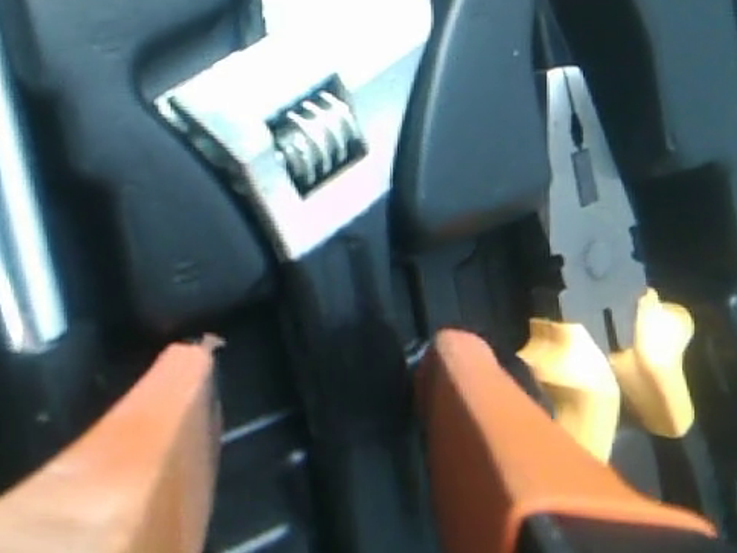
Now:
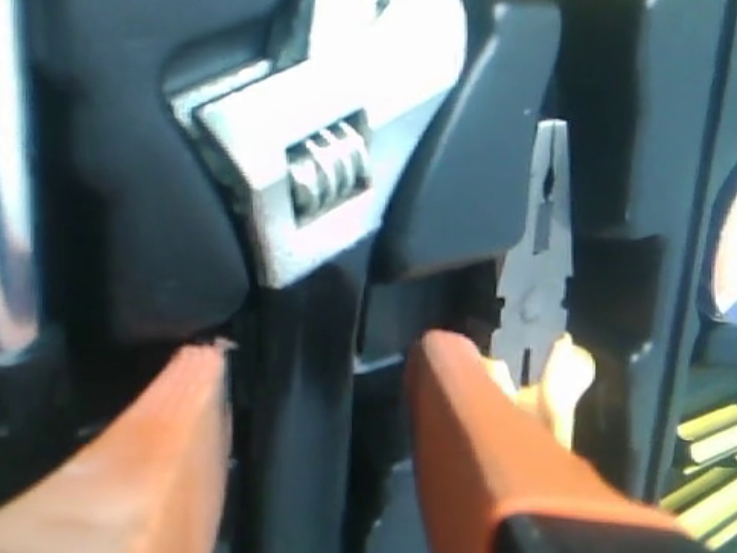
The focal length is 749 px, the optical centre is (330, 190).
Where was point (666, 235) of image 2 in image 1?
[725, 160]
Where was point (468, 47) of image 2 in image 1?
[433, 2]
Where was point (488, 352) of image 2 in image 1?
[558, 316]
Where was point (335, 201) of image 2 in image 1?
[335, 169]
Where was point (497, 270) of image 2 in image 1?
[543, 226]
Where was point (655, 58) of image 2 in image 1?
out of view
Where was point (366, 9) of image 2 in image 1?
out of view
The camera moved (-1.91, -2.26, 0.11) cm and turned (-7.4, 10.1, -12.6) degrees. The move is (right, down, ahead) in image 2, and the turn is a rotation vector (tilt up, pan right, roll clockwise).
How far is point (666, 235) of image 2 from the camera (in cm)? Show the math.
In image 1: (725, 160)
Lens distortion: small
With the camera's turn undone = (725, 160) rotated by (7.4, -10.1, 12.6) degrees = (579, 136)
Parallax in y = 136 − 235 = -99 px
Pixels from centre = 136 − 190 = -54 px
Depth = (focal length × move down − pixels from centre × move ahead) / parallax = (749 × (-2.26) − (-54) × 0.11) / (-99) = (-1692.74 − (-5.94)) / (-99) = -1686.8 / (-99) = 17.0 cm
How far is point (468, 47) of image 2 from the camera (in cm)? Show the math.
In image 1: (433, 2)
Lens distortion: small
With the camera's turn undone = (433, 2) rotated by (7.4, -10.1, 12.6) degrees = (353, -87)
Parallax in y = -87 − 47 = -134 px
Pixels from centre = -87 − 190 = -277 px
Depth = (focal length × move down − pixels from centre × move ahead) / parallax = (749 × (-2.26) − (-277) × 0.11) / (-134) = (-1692.74 − (-30.47)) / (-134) = -1662.27 / (-134) = 12.4 cm
